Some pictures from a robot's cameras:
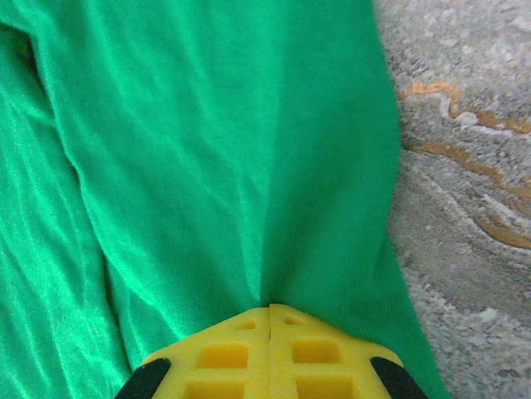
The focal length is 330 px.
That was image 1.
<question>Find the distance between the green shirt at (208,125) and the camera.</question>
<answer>9.9 centimeters.</answer>
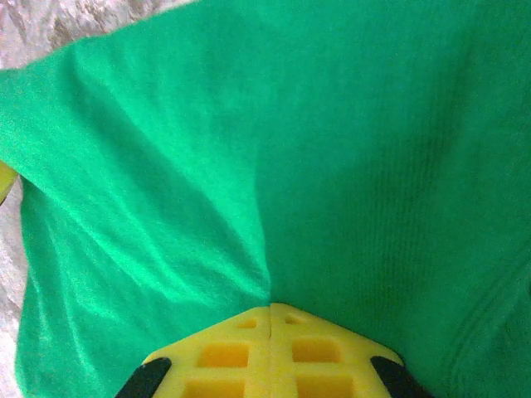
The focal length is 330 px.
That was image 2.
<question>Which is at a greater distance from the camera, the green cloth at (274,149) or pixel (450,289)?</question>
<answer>The green cloth at (274,149).</answer>
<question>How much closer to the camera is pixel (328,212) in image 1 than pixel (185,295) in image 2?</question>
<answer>3.3 centimeters.</answer>
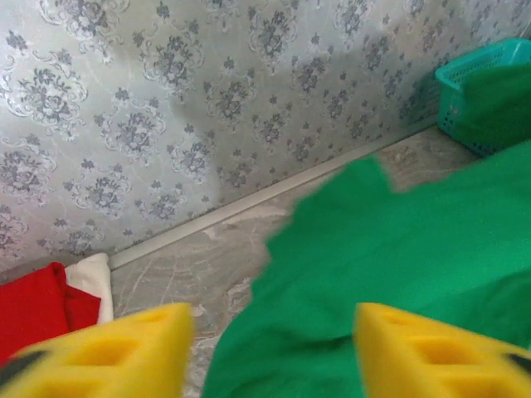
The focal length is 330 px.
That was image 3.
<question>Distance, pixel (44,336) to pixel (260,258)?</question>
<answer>24.9 centimeters.</answer>
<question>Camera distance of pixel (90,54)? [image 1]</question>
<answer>11.7 centimeters.</answer>
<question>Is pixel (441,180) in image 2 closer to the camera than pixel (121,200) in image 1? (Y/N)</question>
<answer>Y.</answer>
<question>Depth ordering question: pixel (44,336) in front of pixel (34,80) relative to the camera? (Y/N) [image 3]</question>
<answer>N.</answer>
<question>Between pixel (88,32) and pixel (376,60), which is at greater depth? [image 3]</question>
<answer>Pixel (376,60).</answer>
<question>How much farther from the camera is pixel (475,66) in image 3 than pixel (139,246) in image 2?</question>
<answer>46.2 centimeters.</answer>
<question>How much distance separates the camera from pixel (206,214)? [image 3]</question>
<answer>48.6 centimeters.</answer>
